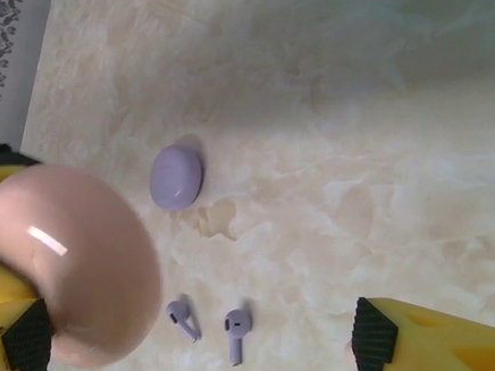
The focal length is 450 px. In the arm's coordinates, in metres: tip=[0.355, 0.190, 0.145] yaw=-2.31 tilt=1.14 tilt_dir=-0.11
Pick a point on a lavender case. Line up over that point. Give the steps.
Lavender case: pixel (175, 175)
Going straight down, the gripper lands at: (477, 321)
Offset right in the picture ≈ -0.170 m
Offset up in the picture ≈ 0.101 m
Picture right, in the arm's axes = (cos(yaw), sin(yaw)) = (cos(-2.31), sin(-2.31)) = (-0.674, -0.739)
Picture up, in the arm's axes = (-sin(yaw), cos(yaw)) = (0.739, -0.674)
Move = offset right · picture right + offset up · picture up = -0.170 · (-0.674, -0.739) + 0.101 · (0.739, -0.674) = (0.189, 0.058) m
Goal = tip + move = (0.355, 0.190) + (0.189, 0.058) = (0.544, 0.248) m
Distance to move = √(0.189² + 0.058²) = 0.198 m
Lined up before moving (within 0.02 m)? 0.198 ≥ 0.02, so no
